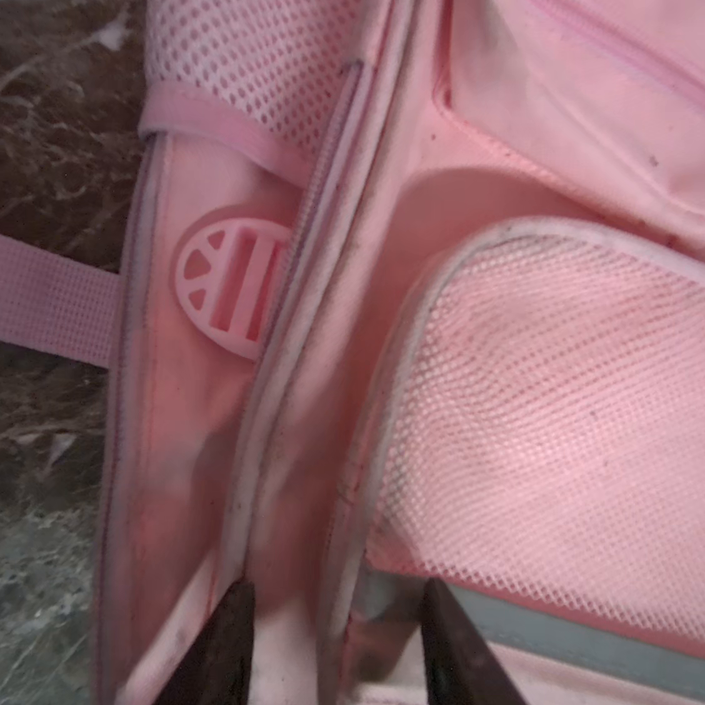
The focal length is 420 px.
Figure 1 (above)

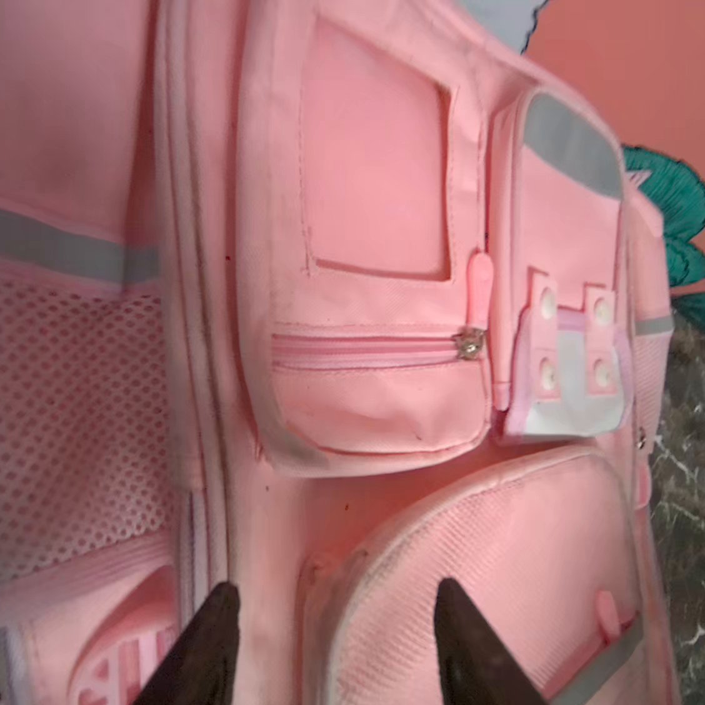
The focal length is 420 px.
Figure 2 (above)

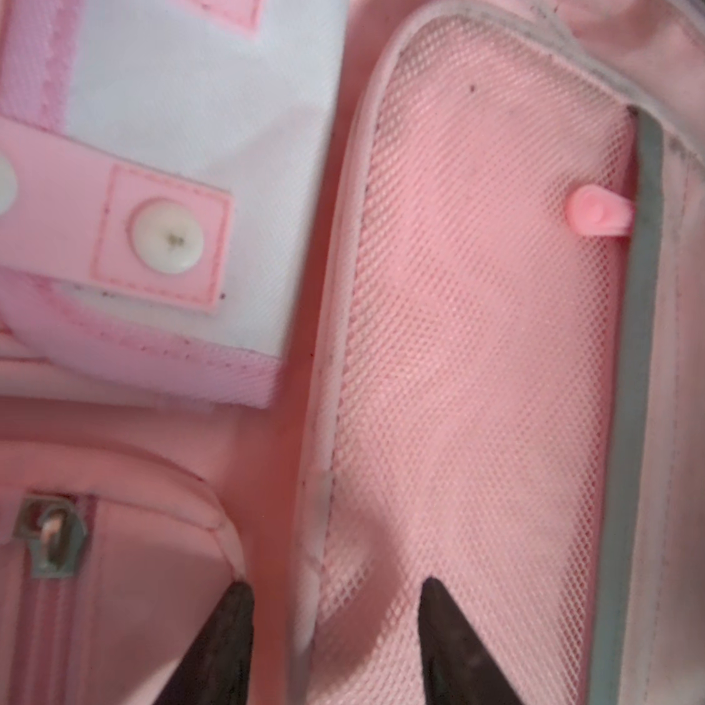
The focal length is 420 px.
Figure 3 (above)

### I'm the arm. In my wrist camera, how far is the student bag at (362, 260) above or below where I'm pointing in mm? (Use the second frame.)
Up: 52 millimetres

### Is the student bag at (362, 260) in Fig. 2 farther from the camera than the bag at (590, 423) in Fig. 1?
Yes

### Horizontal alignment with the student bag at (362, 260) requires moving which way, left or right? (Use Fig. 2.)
Right

